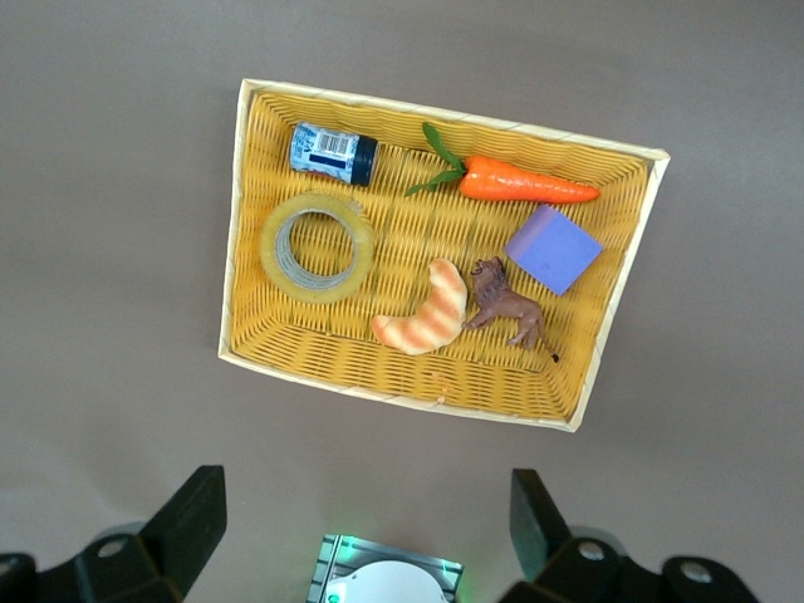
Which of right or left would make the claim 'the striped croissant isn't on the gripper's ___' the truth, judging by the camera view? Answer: left
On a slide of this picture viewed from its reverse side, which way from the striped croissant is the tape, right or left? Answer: right
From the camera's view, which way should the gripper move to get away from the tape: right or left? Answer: right
